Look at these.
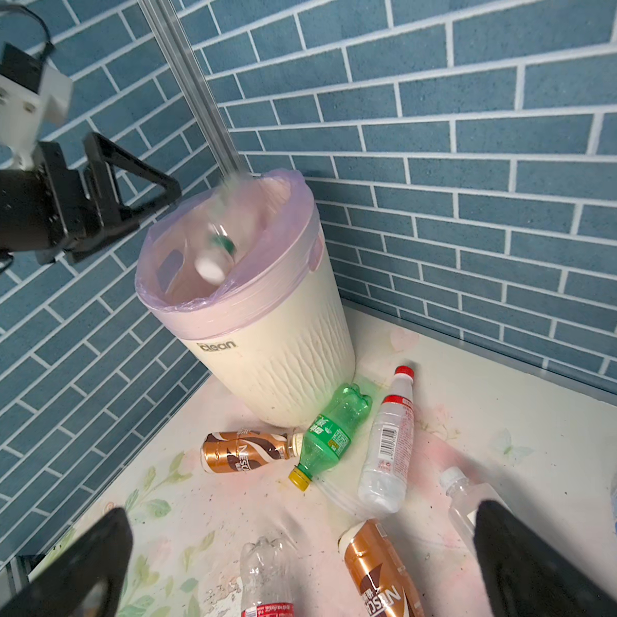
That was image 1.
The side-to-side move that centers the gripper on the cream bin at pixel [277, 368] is two centimetres to the left.
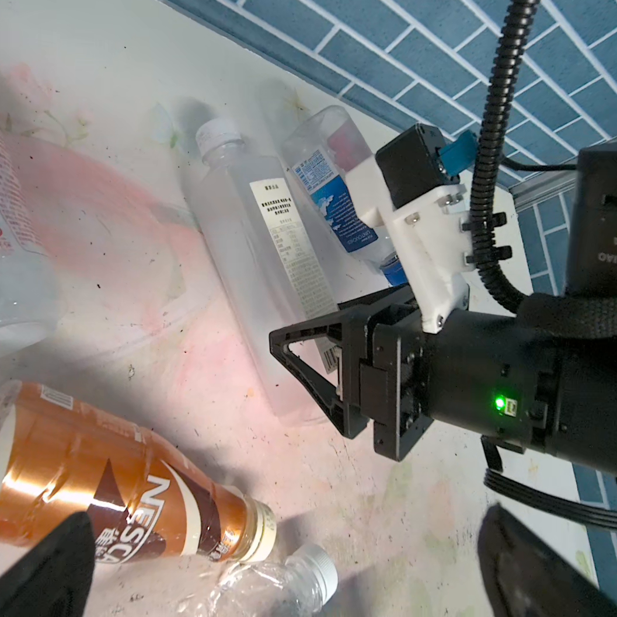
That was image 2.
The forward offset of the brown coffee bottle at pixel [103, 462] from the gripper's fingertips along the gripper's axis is six centimetres.
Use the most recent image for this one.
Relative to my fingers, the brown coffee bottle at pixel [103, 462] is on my left.
